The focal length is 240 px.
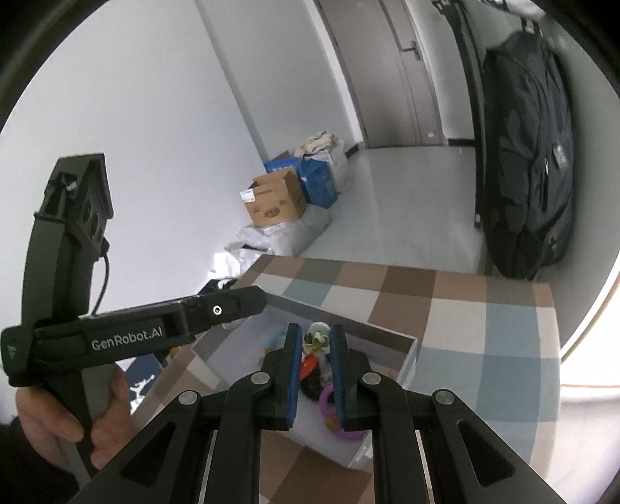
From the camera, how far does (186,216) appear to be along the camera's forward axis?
0.977 meters

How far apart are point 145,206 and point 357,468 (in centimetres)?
109.5

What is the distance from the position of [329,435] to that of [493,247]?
456mm

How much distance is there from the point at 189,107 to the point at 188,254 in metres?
0.732

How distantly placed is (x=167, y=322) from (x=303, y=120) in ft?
6.152

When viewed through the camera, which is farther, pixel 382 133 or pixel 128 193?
pixel 382 133

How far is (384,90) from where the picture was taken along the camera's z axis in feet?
5.783

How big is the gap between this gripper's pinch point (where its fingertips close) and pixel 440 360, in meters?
0.135

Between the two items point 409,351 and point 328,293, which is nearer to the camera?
point 409,351

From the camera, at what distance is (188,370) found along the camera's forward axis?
0.263 m

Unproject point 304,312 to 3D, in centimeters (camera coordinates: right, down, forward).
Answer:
(-1.1, 3.9, 21.9)

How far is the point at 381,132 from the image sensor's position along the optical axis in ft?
6.922

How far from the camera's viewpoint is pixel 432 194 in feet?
4.080

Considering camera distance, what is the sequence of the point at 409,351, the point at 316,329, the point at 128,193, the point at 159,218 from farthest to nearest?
the point at 159,218 > the point at 128,193 > the point at 409,351 > the point at 316,329

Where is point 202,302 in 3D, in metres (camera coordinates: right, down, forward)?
(-0.060, 0.017, 0.115)

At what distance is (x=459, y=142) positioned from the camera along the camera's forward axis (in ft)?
5.744

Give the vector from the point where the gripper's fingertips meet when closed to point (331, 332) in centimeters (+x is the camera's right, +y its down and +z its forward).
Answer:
(0.6, -0.6, -1.7)

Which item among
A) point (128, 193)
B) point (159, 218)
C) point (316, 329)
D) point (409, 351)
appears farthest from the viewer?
point (159, 218)

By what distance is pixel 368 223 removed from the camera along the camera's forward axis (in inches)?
47.38

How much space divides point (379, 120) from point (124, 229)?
2.348 metres

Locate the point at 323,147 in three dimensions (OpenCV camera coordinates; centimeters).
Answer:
(4.4, -73.4, 130.3)

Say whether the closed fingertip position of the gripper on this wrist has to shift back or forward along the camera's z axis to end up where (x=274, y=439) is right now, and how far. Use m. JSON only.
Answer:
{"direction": "forward", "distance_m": 0.046}

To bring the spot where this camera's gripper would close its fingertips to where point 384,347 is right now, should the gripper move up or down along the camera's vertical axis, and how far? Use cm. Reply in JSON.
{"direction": "down", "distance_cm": 2.5}

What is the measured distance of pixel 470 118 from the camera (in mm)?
1518

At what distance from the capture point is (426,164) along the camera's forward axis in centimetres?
160.3

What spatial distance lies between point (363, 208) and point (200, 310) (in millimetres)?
1319

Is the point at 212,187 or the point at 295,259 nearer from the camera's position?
the point at 295,259
